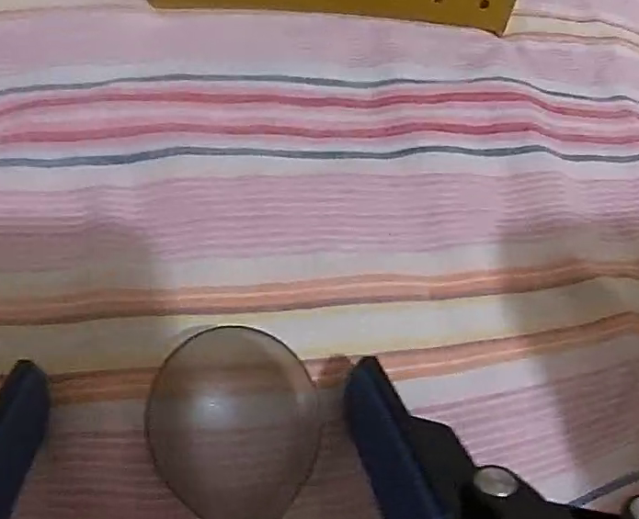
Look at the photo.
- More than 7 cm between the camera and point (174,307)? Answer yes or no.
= yes
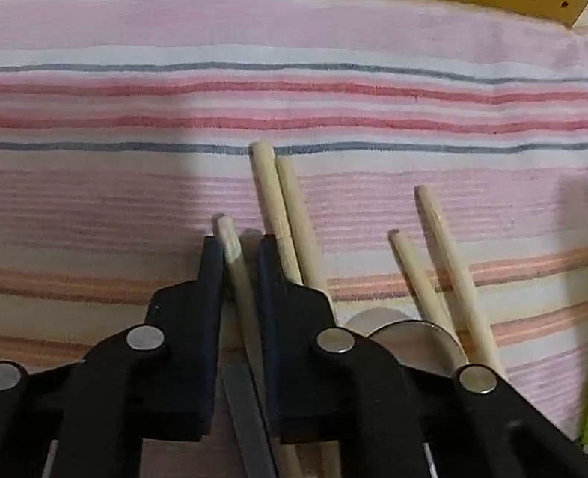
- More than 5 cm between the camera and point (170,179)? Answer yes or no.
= yes
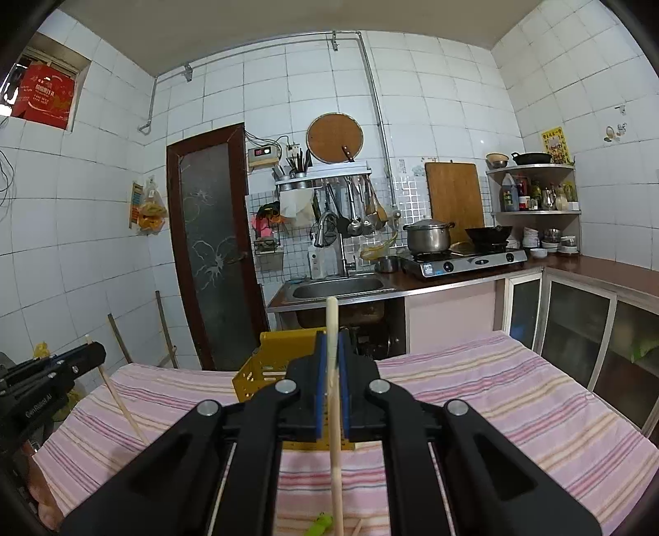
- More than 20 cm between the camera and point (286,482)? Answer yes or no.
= yes
